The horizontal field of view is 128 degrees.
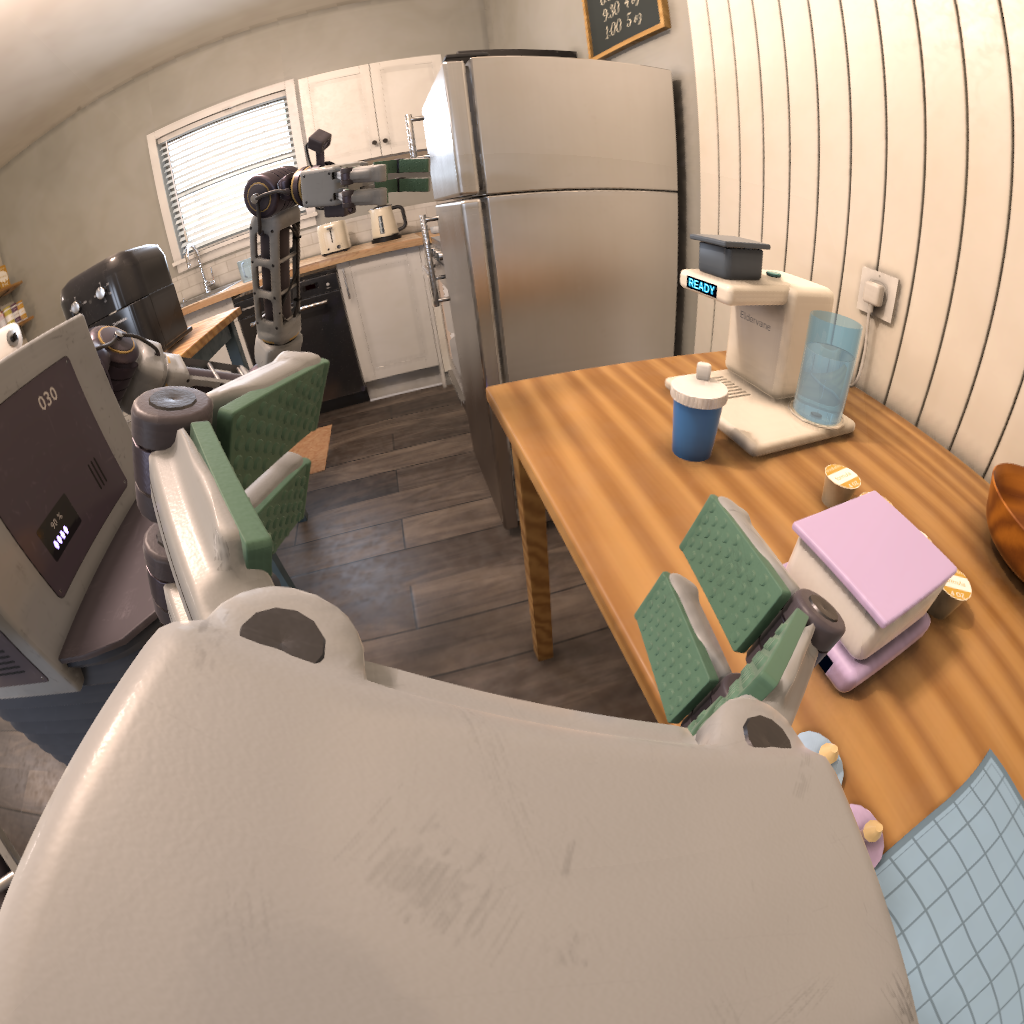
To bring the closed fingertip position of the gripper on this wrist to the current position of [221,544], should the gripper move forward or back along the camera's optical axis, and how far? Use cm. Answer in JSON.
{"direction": "back", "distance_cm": 8.4}

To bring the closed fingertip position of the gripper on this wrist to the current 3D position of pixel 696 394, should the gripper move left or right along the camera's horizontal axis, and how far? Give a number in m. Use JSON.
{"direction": "right", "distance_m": 0.211}

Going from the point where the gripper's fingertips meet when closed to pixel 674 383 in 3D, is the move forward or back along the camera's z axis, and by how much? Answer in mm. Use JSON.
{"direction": "forward", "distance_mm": 372}

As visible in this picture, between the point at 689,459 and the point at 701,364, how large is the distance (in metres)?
0.118

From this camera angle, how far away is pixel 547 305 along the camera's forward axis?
1.111 m

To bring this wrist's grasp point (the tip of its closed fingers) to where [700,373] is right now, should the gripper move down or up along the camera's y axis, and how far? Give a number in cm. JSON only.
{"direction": "up", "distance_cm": 16.4}

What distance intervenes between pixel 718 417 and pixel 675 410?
5.3cm

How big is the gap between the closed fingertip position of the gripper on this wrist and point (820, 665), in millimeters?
323

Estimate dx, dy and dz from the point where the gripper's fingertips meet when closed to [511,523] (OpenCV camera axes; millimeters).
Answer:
(1, 41, 1404)

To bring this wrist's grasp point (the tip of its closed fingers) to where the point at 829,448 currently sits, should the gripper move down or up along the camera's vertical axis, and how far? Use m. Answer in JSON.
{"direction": "up", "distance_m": 0.087}

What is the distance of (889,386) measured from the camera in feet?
2.012

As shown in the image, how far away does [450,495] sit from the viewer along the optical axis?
1.803 metres

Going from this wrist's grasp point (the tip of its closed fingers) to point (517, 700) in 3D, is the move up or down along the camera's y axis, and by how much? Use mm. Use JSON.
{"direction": "down", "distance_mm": 22}

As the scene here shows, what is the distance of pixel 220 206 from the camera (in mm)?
2072

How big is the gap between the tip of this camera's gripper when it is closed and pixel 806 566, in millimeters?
302

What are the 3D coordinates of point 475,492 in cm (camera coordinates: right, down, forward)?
(-14.4, -7.7, 180.2)

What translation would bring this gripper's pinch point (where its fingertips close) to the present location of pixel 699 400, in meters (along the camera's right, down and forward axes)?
(0.212, -0.122, 0.341)

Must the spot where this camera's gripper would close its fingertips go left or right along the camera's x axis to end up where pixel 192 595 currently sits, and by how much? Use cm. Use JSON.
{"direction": "left", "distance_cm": 3.4}

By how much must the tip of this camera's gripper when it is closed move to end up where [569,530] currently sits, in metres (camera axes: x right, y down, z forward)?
(0.061, 0.021, 0.331)
